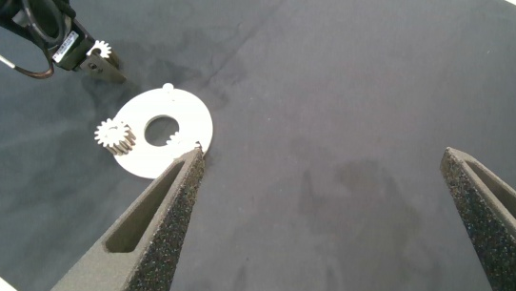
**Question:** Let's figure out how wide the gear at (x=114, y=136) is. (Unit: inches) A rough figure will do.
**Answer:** 2 inches

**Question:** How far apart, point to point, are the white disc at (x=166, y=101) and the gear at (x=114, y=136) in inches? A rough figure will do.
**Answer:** 3 inches

